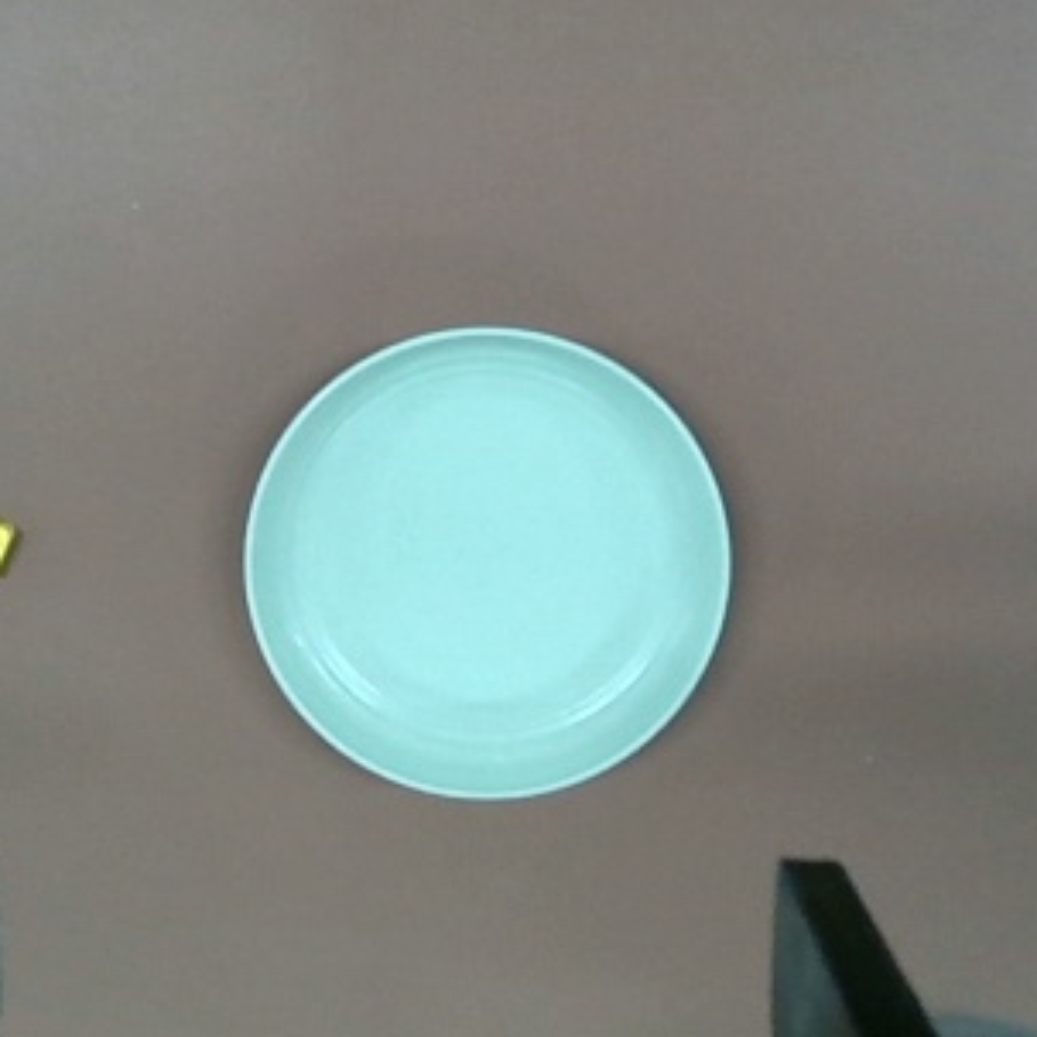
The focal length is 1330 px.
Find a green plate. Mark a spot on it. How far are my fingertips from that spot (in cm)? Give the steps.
Where the fingertips would meet: at (397, 888), depth ≈ 16.4 cm
Green plate: at (487, 521), depth ≈ 56.0 cm
Ahead = object depth − fingertip depth = 56.0 − 16.4 = 39.6 cm
Right of the fingertips ≈ 1.2 cm
Down from the fingertips ≈ -1.1 cm
Distance = √(ahead² + right² + down²) = √(39.6² + 1.2² + (-1.1)²) = 39.6 cm
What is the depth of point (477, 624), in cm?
56.6
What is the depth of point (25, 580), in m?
0.573
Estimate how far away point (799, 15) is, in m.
0.534
